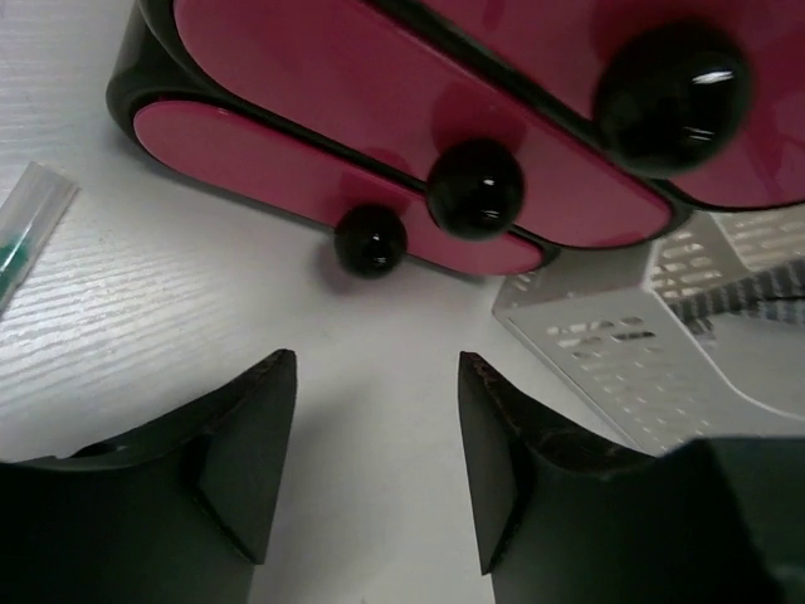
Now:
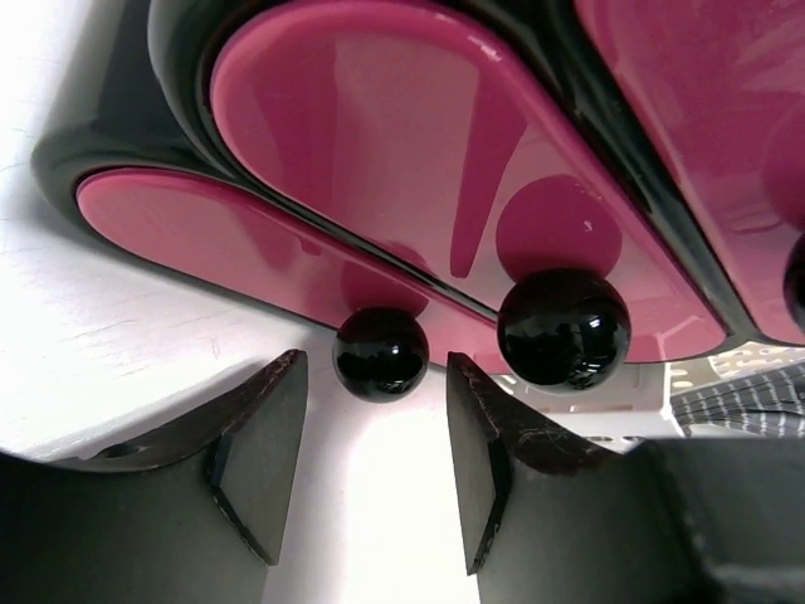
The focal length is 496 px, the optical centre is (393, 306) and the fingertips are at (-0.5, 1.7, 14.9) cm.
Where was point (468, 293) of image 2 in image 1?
[410, 173]
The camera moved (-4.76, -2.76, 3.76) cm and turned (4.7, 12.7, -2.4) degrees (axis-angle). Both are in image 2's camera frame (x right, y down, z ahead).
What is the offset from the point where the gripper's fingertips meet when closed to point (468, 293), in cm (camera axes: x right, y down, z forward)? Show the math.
Match in image 1: (410, 173)
Lens distortion: small
Without the rotation = (410, 173) rotated by (-4.7, -12.7, 2.4) degrees = (304, 213)
Disparity in x = 304 − 468 = -164 px
Pixels from centre = 304 − 393 = -89 px
Depth = (focal length × move right − pixels from centre × move ahead) ÷ disparity = (496 × (-4.76) − (-89) × 3.76) ÷ (-164) = (-2360.96 − (-334.64)) ÷ (-164) = -2026.32 ÷ (-164) = 12.4 cm
Right of the camera = (x − centre x) × depth ÷ focal length = (468 − 393) × 12.4 ÷ 496 = 1.9 cm
Down from the camera = (y − centre y) × depth ÷ focal length = (293 − 306) × 12.4 ÷ 496 = -0.3 cm
From the fingertips = (right, down, depth) − fingertips = (1.9, -0.3, 12.4) − (-0.5, 1.7, 14.9) = (2.4, -2.0, -2.5) cm
Would the fingertips close on that exact spot? no
